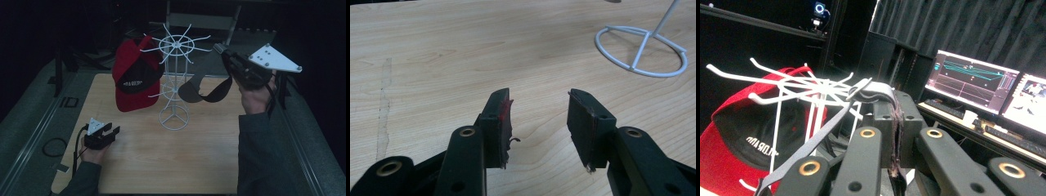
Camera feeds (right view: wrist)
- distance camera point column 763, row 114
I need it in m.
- 0.37 m.
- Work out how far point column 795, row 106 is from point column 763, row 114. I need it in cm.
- 7 cm.
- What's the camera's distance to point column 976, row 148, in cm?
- 168 cm.
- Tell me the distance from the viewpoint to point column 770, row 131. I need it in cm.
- 37 cm.
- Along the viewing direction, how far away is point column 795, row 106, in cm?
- 40 cm.
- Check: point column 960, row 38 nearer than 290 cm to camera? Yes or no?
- Yes.
